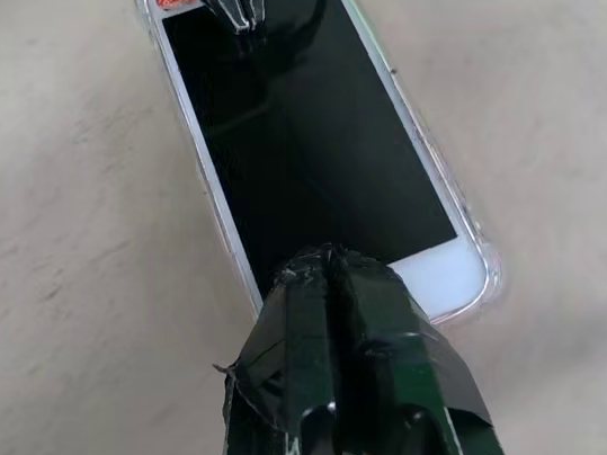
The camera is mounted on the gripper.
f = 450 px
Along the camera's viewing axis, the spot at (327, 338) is 0.065 m out.
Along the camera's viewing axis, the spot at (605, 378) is 0.099 m out.
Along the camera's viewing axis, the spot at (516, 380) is 0.101 m out.
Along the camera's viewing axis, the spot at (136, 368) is 0.110 m out.
